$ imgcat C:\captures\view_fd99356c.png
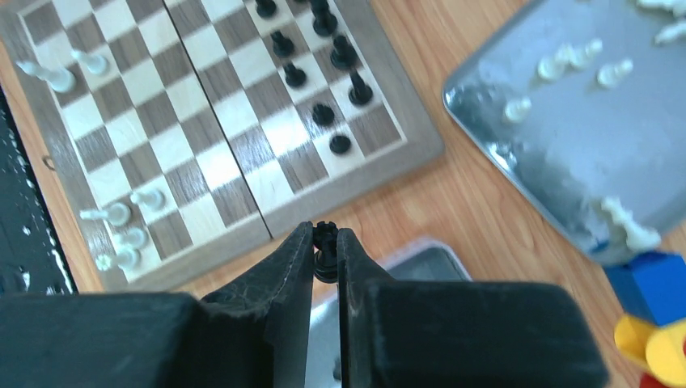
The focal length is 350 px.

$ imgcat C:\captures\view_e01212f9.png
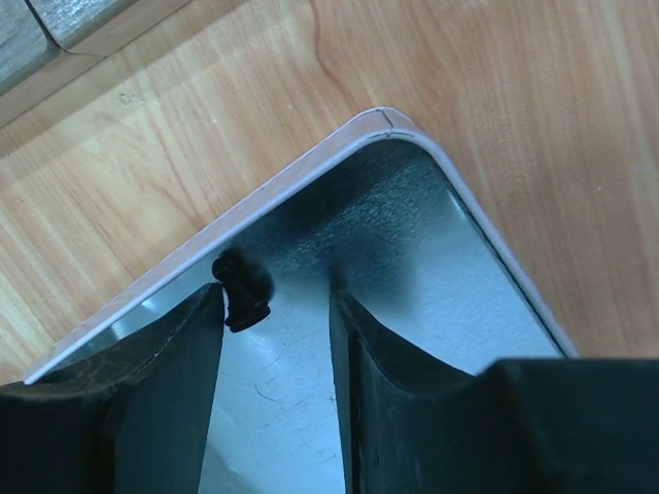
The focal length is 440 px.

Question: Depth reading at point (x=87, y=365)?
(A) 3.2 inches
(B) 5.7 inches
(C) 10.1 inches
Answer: A

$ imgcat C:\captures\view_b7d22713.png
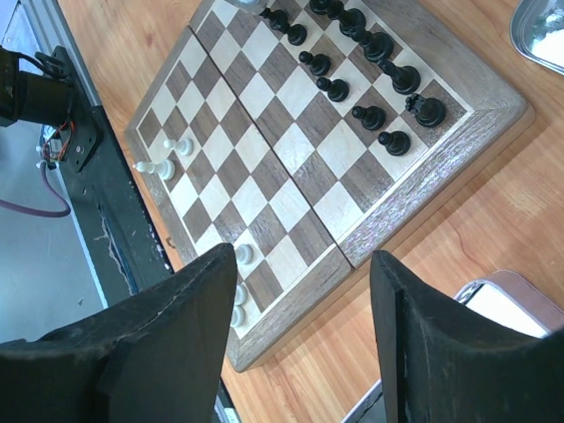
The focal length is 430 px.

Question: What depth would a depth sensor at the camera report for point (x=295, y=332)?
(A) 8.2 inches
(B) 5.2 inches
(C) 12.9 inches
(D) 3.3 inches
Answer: C

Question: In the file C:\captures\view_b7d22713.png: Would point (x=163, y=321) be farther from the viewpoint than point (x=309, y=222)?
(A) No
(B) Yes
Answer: A

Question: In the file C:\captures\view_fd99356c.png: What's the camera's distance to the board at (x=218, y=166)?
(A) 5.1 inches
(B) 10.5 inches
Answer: B

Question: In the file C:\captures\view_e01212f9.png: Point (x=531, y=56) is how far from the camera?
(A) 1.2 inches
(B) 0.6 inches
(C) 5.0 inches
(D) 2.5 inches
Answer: C

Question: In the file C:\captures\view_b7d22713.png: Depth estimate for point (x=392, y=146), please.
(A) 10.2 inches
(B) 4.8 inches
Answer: A

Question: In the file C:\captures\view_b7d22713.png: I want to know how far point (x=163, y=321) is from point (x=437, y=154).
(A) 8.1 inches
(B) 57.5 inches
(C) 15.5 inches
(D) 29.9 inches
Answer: A

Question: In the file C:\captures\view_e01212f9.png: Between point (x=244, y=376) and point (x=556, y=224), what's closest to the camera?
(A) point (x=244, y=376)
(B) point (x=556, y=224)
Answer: B

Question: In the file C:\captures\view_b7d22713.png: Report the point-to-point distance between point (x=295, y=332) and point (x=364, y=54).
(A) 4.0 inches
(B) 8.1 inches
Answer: B

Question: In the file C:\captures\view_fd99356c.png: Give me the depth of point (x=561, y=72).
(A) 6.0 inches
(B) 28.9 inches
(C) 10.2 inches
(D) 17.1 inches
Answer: C

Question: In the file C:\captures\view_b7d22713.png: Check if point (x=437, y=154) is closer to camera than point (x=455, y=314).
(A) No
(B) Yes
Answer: A

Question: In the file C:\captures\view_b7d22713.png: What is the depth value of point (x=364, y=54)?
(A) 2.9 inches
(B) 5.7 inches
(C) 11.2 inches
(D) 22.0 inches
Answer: C

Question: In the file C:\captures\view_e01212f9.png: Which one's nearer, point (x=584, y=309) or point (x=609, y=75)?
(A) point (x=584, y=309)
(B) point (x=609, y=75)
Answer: B

